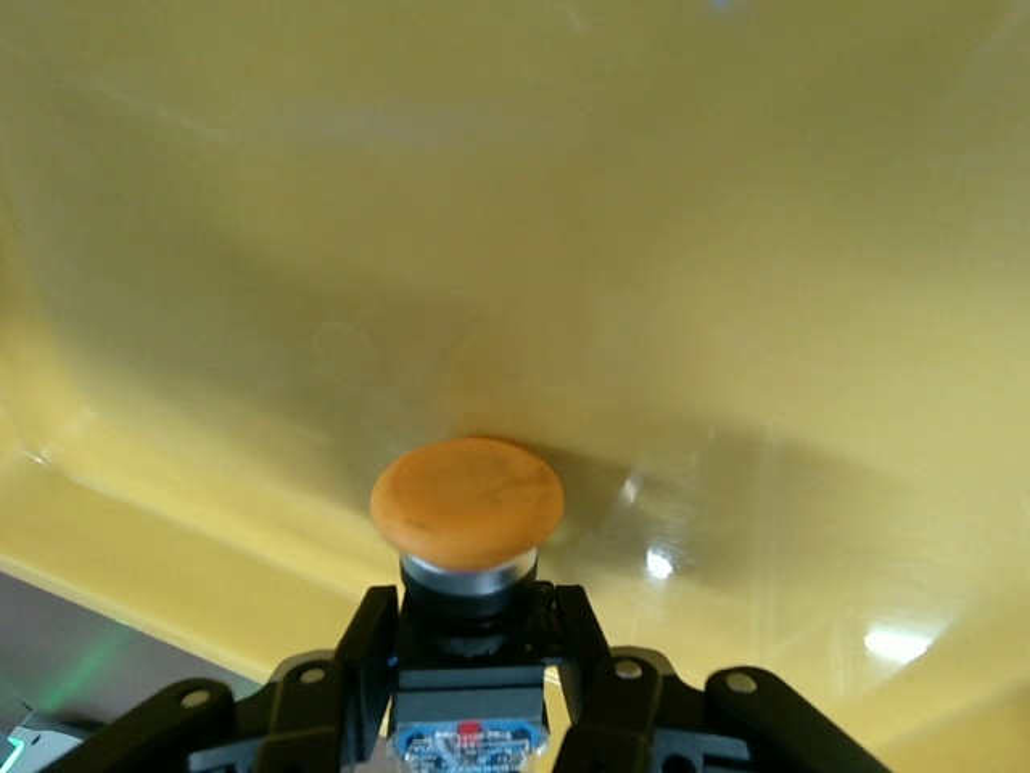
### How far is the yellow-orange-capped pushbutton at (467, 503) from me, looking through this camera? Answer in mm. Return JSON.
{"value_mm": 124}

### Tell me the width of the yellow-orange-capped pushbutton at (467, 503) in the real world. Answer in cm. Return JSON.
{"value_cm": 4.0}

